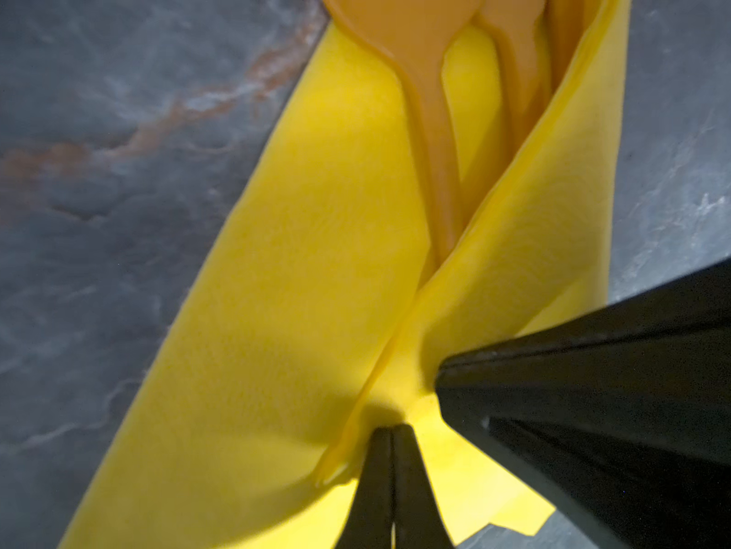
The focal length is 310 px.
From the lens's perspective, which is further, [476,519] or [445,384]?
[476,519]

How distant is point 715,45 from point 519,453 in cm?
14.4

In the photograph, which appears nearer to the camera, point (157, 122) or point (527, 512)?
point (157, 122)

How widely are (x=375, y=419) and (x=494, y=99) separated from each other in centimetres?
8.6

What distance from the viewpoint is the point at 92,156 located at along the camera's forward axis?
0.058m

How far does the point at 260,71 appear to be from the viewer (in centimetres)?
6.2

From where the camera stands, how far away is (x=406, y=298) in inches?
3.25

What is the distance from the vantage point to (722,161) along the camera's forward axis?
116mm

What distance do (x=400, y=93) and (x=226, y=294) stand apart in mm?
57

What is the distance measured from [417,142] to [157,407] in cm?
8.2

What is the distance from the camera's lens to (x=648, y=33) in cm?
8.7

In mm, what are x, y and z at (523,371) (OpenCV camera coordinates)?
(35, 20, 66)

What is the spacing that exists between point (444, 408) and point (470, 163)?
0.203 feet

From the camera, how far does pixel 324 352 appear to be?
0.264 ft

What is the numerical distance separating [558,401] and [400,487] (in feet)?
0.126

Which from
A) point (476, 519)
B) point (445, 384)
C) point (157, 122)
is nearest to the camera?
point (157, 122)

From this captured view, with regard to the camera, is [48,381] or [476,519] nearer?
[48,381]

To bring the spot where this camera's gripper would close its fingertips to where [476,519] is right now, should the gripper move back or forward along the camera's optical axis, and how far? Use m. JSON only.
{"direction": "forward", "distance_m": 0.026}

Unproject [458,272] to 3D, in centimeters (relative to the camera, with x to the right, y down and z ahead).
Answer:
(2.5, -0.1, 8.2)

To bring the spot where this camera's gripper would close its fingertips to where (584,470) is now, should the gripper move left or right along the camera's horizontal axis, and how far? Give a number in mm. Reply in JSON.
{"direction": "right", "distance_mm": 45}

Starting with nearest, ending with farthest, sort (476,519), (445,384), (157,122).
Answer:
1. (157,122)
2. (445,384)
3. (476,519)

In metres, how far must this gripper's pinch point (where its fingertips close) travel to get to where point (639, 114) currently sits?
0.130

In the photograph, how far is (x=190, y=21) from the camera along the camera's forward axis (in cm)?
5.7

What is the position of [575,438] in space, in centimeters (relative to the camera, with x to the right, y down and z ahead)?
(5.2, 3.8, 7.3)

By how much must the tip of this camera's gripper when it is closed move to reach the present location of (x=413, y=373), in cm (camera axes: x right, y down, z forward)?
(0.8, -2.3, -0.6)

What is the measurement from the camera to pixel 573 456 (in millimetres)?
72

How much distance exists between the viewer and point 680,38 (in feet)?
0.300
